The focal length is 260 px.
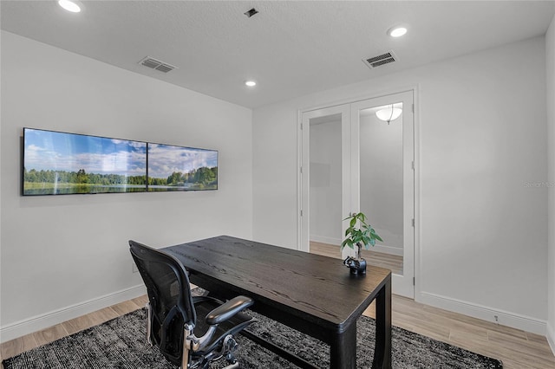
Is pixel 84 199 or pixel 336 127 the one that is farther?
pixel 336 127

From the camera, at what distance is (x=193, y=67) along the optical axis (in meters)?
3.04

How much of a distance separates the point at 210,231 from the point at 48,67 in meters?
2.66

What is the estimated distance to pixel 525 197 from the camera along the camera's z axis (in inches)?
96.9

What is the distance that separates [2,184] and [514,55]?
4795 millimetres

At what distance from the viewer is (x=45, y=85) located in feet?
8.16

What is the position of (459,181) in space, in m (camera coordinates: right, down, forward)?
(1.93, -0.03, 2.79)

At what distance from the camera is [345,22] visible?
2205 millimetres

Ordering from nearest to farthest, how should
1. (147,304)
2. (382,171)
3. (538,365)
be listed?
1. (147,304)
2. (538,365)
3. (382,171)

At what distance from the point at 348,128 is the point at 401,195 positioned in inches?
43.8

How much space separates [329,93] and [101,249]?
136 inches

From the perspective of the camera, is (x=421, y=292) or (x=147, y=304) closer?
(x=147, y=304)

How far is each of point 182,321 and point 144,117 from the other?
8.89 ft

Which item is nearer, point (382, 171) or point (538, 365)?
point (538, 365)

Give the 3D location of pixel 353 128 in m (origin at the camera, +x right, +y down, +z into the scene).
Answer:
(1.02, -0.75, 3.53)

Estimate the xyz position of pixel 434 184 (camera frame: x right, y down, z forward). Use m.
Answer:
(1.75, 0.00, 2.94)

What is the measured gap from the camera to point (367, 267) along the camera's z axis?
6.08 ft

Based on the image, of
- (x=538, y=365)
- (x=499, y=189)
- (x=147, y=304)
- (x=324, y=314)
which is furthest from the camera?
(x=499, y=189)

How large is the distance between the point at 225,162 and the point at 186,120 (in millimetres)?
909

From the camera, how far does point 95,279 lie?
2816 millimetres

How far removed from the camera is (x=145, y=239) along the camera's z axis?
127 inches

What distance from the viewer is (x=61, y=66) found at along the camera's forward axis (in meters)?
2.58

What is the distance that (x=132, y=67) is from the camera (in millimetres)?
3002
